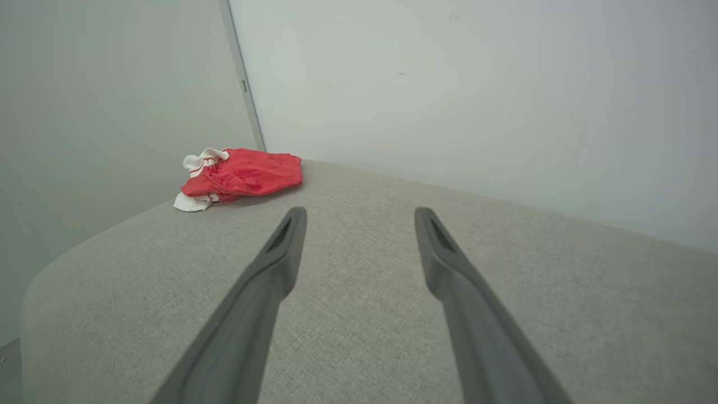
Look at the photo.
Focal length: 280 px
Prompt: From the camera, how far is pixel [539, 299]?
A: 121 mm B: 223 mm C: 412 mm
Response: B

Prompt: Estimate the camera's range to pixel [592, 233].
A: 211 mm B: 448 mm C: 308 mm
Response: C

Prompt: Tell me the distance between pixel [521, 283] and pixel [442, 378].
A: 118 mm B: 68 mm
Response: A

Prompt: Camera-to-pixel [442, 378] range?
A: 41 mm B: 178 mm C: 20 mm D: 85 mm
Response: B

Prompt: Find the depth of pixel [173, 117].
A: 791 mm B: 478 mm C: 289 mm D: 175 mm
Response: A

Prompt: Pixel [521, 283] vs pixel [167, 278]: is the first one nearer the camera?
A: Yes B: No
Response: A

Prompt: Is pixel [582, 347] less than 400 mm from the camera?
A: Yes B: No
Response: A

